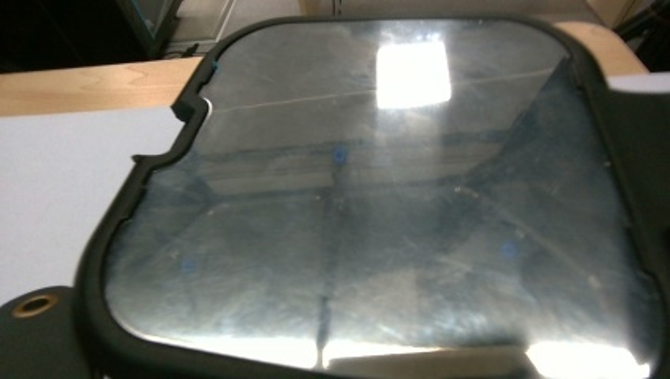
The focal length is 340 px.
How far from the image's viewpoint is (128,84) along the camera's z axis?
0.870 ft

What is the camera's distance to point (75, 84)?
10.78 inches

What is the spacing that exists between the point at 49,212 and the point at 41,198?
0.014 meters

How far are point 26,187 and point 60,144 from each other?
0.032 metres

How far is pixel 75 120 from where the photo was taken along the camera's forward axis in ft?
0.703

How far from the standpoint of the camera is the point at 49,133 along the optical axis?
0.209m

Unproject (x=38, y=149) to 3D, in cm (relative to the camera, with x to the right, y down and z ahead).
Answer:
(-17.5, -2.4, 20.1)

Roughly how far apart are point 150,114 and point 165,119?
1.1 centimetres

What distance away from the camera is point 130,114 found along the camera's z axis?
0.695 feet

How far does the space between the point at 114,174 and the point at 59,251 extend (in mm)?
46

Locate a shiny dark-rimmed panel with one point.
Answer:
[380, 196]

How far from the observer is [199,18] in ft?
5.513

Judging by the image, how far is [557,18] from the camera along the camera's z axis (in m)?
1.454

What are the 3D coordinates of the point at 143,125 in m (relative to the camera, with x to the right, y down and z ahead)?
(-0.114, -0.038, 0.204)

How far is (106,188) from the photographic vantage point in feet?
0.576
